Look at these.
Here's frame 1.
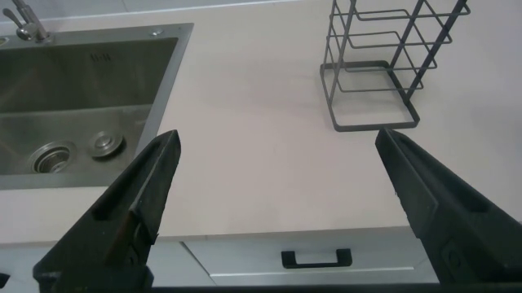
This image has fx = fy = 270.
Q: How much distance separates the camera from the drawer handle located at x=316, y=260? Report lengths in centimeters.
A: 40.9 centimeters.
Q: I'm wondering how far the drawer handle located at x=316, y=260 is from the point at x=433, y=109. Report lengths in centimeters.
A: 29.2 centimeters.
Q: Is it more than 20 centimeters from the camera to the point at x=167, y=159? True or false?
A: False.
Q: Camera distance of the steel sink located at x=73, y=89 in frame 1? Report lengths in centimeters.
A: 68.9 centimeters.
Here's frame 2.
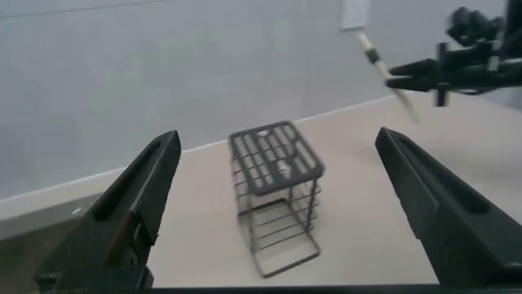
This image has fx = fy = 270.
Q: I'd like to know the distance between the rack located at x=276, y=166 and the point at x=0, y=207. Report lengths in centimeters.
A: 70.3 centimeters.
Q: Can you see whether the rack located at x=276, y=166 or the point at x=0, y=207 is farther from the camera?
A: The point at x=0, y=207.
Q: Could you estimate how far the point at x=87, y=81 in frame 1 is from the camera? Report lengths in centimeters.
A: 66.9 centimeters.
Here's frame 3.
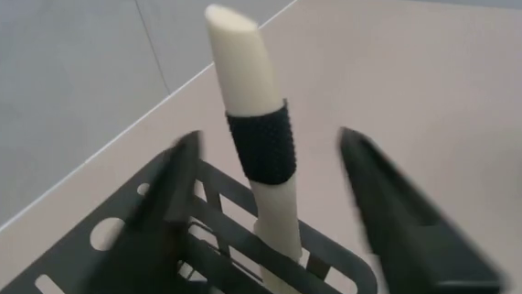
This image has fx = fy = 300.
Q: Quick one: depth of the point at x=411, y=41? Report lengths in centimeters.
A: 71.0 centimeters.
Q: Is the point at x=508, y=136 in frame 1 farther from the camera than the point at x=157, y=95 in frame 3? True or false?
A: False.
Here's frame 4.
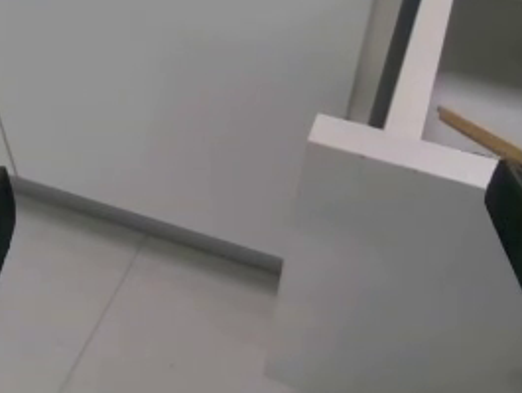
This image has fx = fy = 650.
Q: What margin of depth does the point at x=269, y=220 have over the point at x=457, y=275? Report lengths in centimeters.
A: 45.6 centimeters.
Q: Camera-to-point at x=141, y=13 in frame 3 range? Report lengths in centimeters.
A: 50.0 centimeters.
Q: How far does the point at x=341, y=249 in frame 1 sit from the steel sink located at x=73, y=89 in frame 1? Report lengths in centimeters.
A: 74.3 centimeters.
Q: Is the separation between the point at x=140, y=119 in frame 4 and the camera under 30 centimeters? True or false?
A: False.
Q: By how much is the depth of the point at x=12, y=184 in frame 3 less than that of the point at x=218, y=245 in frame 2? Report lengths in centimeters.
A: 10.4 centimeters.
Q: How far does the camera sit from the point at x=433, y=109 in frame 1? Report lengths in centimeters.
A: 39.8 centimeters.
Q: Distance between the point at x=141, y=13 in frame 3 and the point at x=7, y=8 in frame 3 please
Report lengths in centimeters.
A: 19.4 centimeters.
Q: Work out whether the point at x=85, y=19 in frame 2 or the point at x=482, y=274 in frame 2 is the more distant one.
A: The point at x=85, y=19 in frame 2.
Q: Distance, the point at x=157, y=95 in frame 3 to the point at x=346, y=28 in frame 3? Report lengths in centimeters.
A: 50.6 centimeters.
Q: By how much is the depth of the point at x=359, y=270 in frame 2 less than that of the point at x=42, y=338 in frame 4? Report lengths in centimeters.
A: 32.1 centimeters.
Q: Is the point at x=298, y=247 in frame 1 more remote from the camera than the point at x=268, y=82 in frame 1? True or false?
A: False.
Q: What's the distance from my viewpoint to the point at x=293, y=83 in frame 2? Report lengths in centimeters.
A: 83.6 centimeters.
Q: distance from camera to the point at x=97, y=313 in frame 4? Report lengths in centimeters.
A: 80.7 centimeters.
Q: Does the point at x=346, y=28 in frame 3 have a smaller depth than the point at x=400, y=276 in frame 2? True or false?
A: False.
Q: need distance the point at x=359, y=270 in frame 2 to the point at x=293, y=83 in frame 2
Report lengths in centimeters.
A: 56.9 centimeters.
